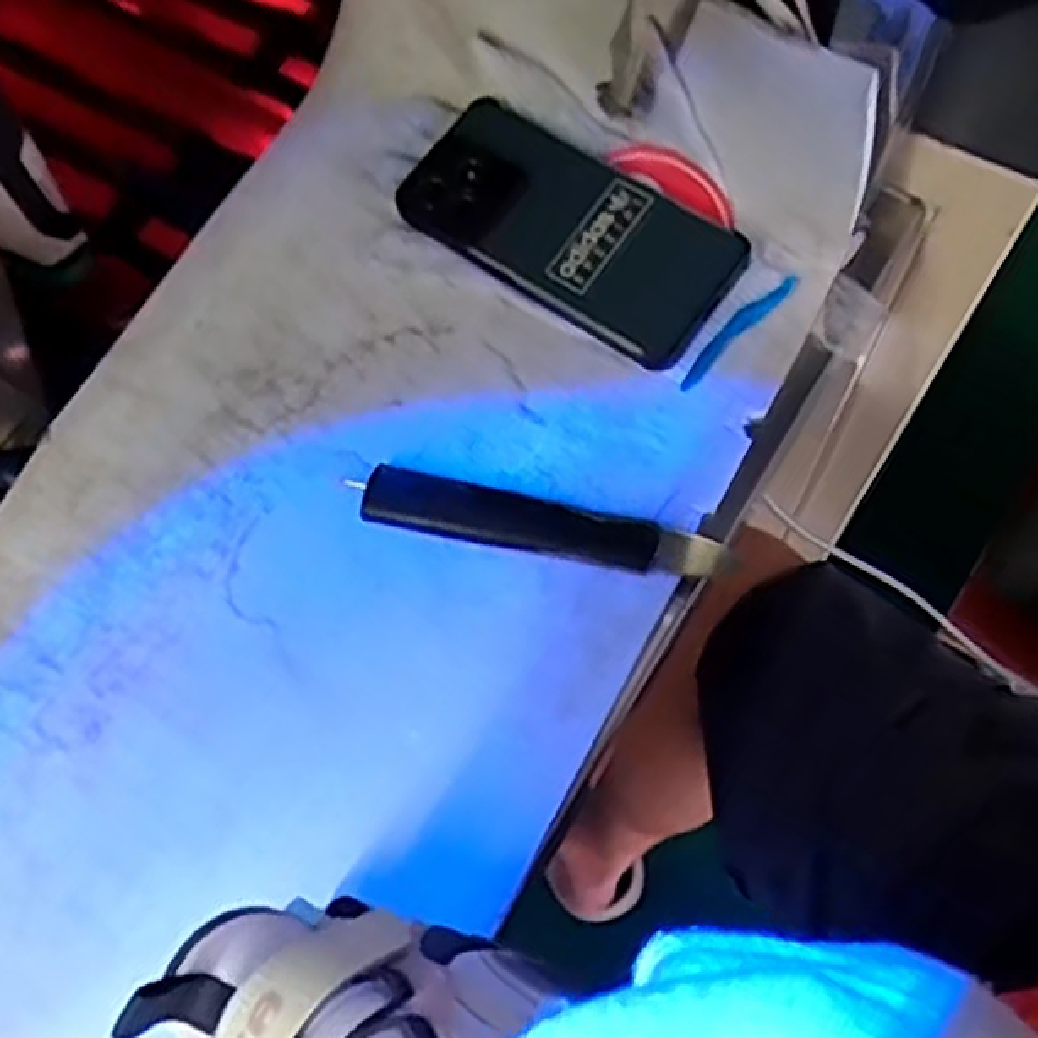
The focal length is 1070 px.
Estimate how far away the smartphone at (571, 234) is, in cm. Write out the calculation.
Opposite edges: (434, 143), (713, 312)
Real size parallel to the image plane: about 15.8 cm
Apparent size = sqrt((713 - 434)^2 + (312 - 143)^2) = 326 px
Depth = focal length * real size / apparent size = 1070 * 15.8 / 326 = 51.9 cm
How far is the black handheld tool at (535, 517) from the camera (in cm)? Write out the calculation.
Opposite edges: (345, 483), (721, 563)
Real size parallel to the image plane: about 17.1 cm
Apparent size = sqrt((721 - 345)^2 + (563 - 483)^2) = 384 px
Depth = focal length * real size / apparent size = 1070 * 17.1 / 384 = 47.6 cm
